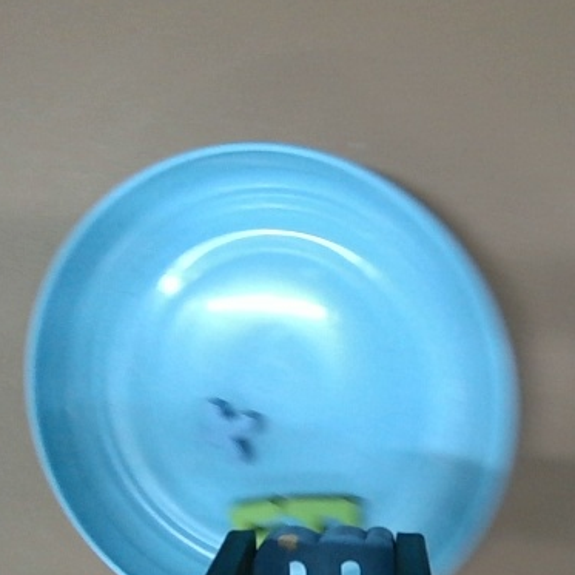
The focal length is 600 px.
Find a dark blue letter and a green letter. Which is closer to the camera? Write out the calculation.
Dark blue letter: pixel (327, 552), depth ~ 14.8 cm
Green letter: pixel (301, 514), depth ~ 25.5 cm
Comparison: 14.8 < 25.5
Answer: dark blue letter
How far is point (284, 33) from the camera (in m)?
0.238
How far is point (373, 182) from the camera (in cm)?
21.4
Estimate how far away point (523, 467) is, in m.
0.247
